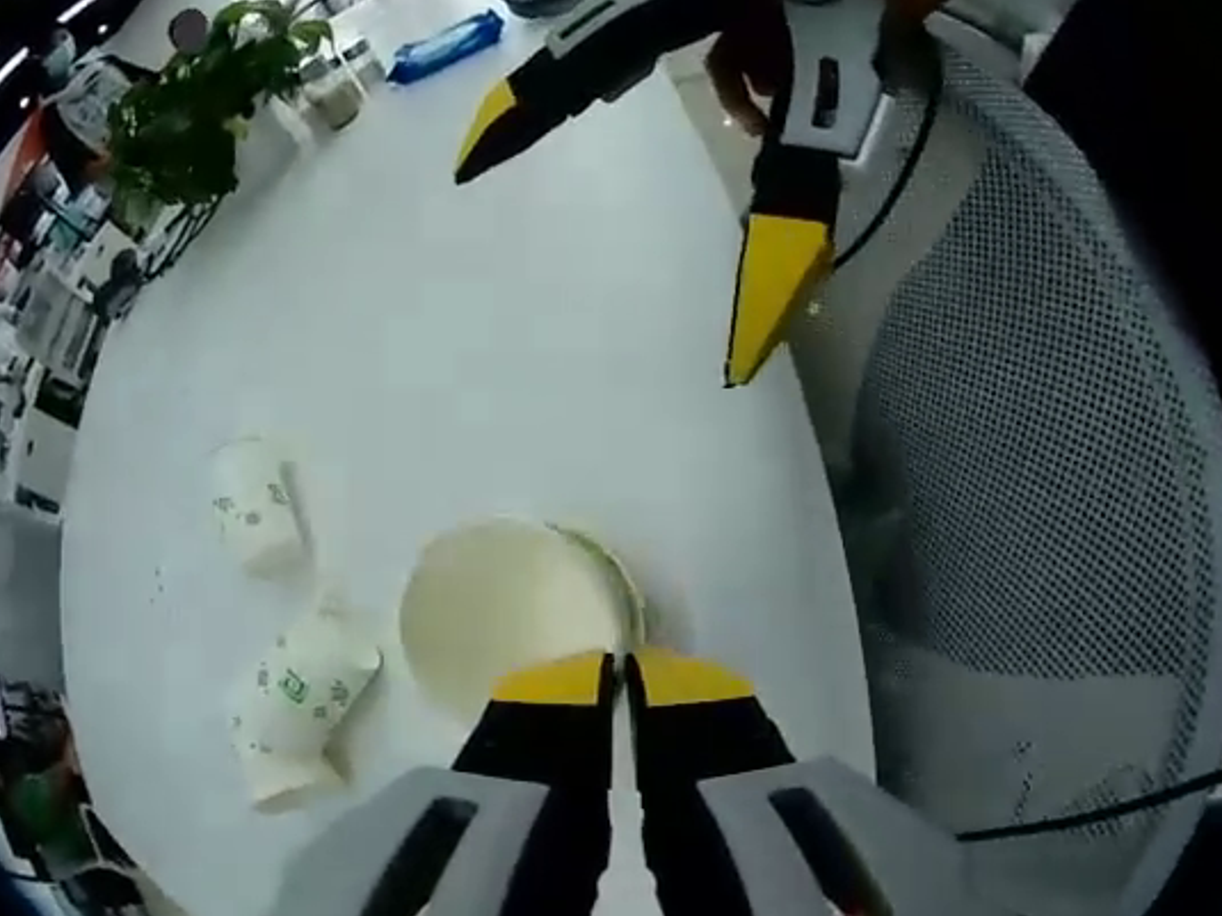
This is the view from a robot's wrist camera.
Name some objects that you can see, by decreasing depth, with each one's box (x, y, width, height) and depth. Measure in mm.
- blue plastic packet: [388, 9, 117, 76], 487 mm
- glass jar: [340, 37, 46, 57], 485 mm
- glass jar: [299, 57, 64, 73], 474 mm
- white paper cup: [212, 436, 94, 142], 244 mm
- white paper cup: [231, 594, 150, 215], 183 mm
- white paper cup: [400, 519, 244, 205], 124 mm

